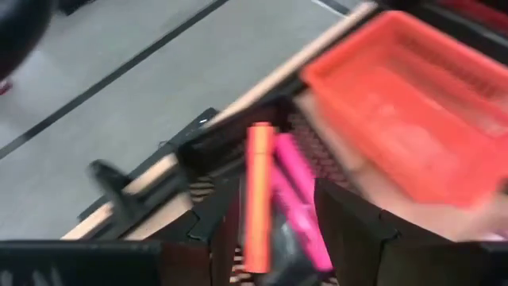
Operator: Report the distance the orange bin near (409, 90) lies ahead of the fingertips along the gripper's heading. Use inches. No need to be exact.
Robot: 6
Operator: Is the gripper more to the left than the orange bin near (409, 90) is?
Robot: yep
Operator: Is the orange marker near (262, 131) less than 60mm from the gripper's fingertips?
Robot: nope
